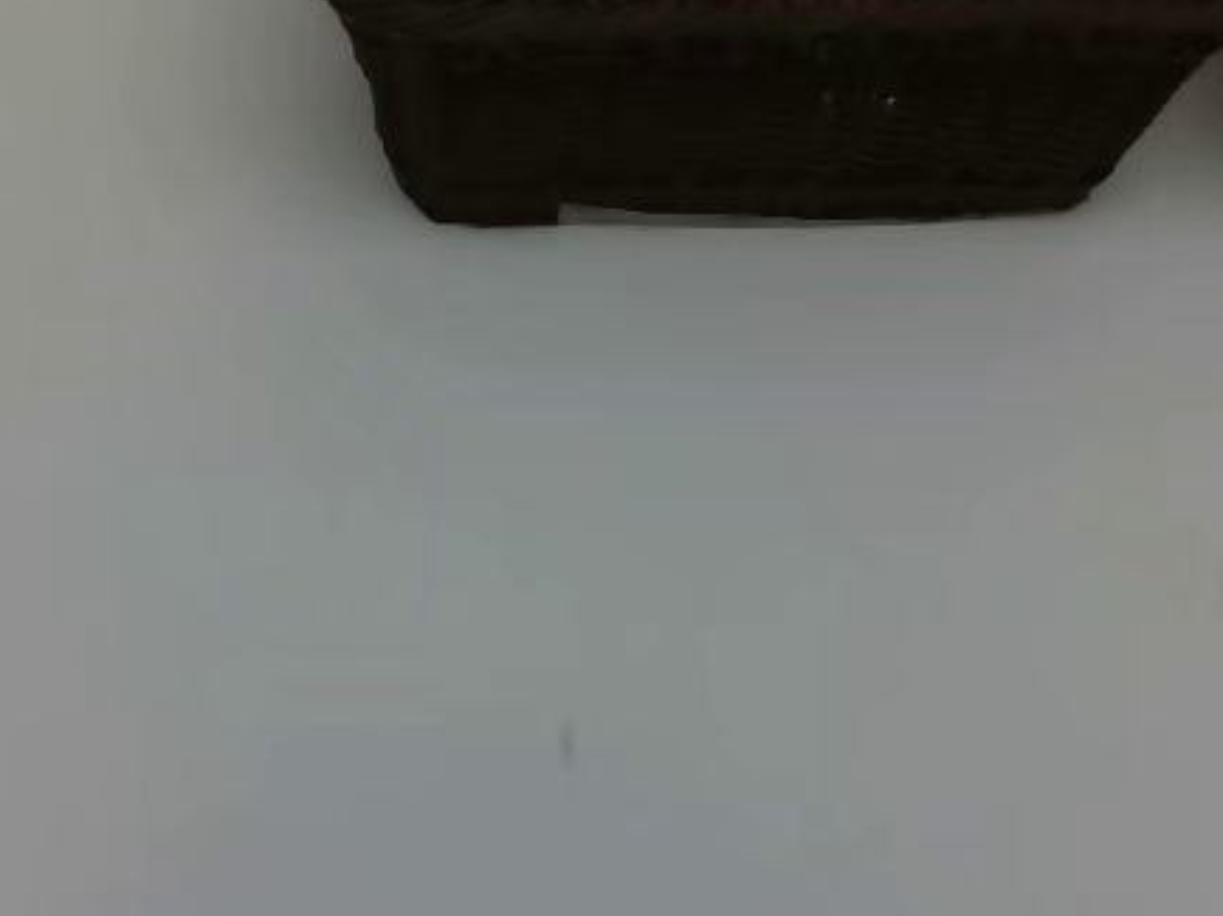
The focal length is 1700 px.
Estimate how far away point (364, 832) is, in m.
0.45
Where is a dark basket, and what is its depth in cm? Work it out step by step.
Position in the image: (784, 100)
Edges: (359, 64), (1199, 64)
Size in the image = 1199 - 359 = 840 px
True size ≈ 25.3 cm
Distance = focal length × true size / size in the image = 1700 × 25.3 / 840 = 51.2 cm
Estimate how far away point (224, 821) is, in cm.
44.5
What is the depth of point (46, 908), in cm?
42.9
